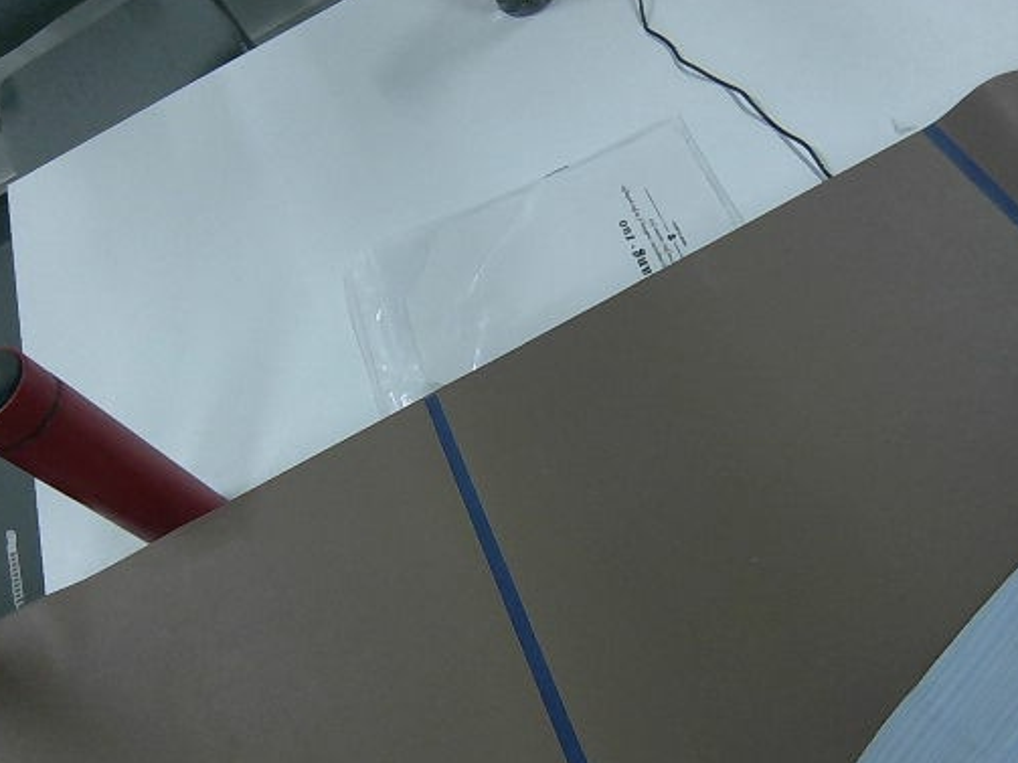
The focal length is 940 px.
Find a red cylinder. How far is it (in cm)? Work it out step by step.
Pixel: (33, 419)
Edges: (57, 489), (109, 416)
Size in pixels = √((109 − 57)² + (489 − 416)²) = 90 px
True size ≈ 6.0 cm
Distance = focal length × true size / size in pixels = 940 × 6.0 / 90 = 62.7 cm
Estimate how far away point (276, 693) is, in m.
0.585
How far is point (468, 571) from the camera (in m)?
0.590
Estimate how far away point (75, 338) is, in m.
0.949
